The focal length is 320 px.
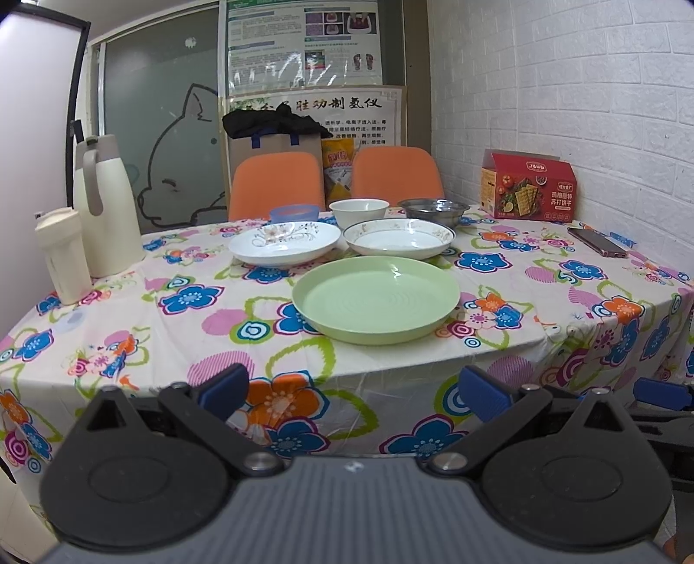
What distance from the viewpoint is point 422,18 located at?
1.25 m

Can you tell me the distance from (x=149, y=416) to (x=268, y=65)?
5.629 ft

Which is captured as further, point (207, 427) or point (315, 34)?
point (315, 34)

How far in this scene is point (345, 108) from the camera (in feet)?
4.75

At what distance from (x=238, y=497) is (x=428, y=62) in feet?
6.05

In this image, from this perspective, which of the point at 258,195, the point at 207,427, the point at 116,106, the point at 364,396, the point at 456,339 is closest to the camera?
the point at 207,427

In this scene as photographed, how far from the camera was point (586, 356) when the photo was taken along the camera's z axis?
1.011 feet

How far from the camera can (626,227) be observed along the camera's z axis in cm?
52.4

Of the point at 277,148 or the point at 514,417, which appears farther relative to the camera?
the point at 277,148

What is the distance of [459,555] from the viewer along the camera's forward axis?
35mm

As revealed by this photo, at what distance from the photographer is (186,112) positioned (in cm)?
134.2

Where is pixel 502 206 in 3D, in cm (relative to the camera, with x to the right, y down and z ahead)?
(33.3, -19.1, 68.3)

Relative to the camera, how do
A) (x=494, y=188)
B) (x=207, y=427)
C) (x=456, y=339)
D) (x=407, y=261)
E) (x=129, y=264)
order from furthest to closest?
(x=494, y=188), (x=129, y=264), (x=407, y=261), (x=456, y=339), (x=207, y=427)

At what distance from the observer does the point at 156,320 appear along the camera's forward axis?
326 mm

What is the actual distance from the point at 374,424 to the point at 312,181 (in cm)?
100.0

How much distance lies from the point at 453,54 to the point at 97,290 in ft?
4.98

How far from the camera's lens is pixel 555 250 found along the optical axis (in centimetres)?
50.1

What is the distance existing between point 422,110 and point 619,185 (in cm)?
122.9

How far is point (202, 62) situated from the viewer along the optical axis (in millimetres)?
1226

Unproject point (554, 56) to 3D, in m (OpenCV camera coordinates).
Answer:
(0.533, -0.634, 0.585)

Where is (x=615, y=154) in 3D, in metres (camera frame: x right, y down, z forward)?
(0.578, -0.303, 0.508)

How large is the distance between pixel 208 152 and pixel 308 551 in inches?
70.83

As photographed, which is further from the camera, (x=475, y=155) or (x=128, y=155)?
(x=128, y=155)
